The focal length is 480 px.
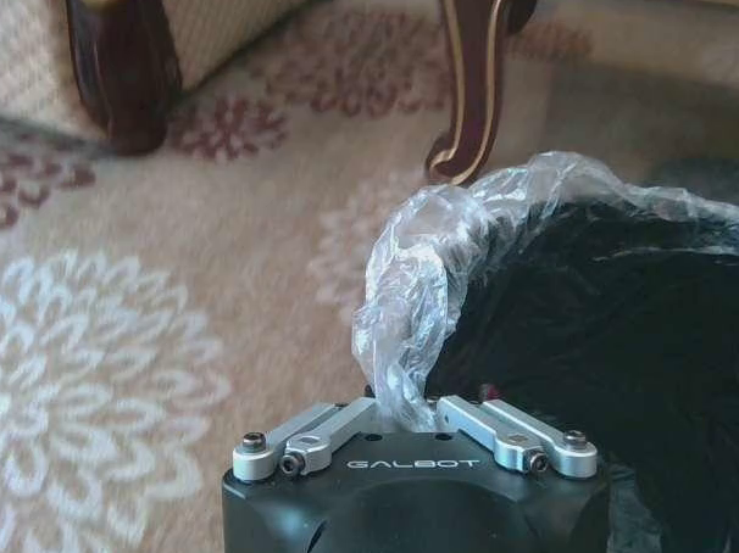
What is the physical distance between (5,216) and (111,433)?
1.382 feet

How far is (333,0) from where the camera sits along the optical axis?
1.358 meters

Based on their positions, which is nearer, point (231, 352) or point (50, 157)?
point (231, 352)

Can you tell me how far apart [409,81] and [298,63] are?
25.4 cm

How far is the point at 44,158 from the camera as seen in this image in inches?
31.23

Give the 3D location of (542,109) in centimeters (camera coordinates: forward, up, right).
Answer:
(99.2, 34.7, 35.7)

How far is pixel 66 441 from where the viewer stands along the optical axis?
47.4cm

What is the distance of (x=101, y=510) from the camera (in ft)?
1.418

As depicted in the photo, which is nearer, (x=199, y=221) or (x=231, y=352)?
(x=231, y=352)

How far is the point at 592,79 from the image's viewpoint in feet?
3.604

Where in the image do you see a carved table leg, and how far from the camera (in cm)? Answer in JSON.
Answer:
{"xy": [468, 70], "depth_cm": 65.6}

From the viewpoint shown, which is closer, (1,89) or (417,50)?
(1,89)

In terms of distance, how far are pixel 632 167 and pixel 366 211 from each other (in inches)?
19.69

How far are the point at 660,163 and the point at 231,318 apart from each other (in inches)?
31.39

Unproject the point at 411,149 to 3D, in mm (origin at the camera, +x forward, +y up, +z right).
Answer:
(866, 229, 75)

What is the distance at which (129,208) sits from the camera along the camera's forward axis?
719mm

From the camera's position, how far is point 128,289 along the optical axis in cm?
61.1

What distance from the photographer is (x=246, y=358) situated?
1.803 feet
